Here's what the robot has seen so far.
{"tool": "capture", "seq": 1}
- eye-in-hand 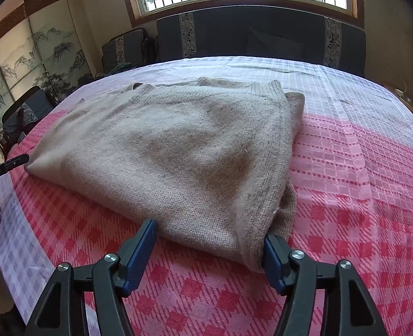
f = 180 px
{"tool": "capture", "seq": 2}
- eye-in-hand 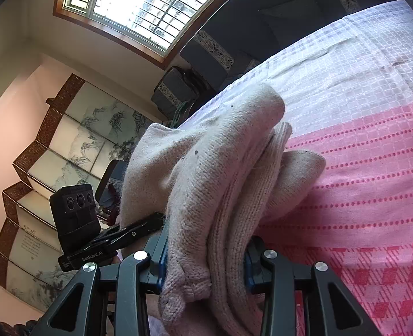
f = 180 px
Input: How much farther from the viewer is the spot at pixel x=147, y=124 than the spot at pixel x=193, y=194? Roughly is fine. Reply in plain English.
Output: By about 208 cm.
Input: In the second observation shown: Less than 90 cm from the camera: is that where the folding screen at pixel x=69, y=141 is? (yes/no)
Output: no
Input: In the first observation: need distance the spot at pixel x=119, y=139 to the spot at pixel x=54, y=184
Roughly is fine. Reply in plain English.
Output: Just about 15 cm.
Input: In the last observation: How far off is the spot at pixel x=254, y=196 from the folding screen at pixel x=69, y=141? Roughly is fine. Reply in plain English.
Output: Just about 236 cm.
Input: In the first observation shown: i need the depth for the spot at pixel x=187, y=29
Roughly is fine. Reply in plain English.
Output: About 104 cm.
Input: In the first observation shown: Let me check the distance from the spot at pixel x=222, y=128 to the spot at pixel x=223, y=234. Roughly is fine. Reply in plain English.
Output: I'd say 10 cm.
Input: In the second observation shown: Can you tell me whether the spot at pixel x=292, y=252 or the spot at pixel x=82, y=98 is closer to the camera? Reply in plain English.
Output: The spot at pixel x=292, y=252 sits closer.
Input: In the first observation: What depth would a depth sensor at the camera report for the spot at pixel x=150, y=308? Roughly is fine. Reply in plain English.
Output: Approximately 9 cm.
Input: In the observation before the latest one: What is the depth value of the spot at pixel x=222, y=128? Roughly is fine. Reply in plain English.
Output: The spot at pixel x=222, y=128 sits about 16 cm away.
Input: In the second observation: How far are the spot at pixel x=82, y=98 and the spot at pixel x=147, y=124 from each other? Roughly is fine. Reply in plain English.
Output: approx 98 cm
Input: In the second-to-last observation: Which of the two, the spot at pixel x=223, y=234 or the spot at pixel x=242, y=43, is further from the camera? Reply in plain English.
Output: The spot at pixel x=242, y=43 is the farther one.
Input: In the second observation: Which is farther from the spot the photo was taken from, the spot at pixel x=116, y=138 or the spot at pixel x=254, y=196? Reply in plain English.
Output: It would be the spot at pixel x=116, y=138.
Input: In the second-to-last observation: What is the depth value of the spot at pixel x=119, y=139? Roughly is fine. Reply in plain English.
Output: I'd estimate 17 cm.
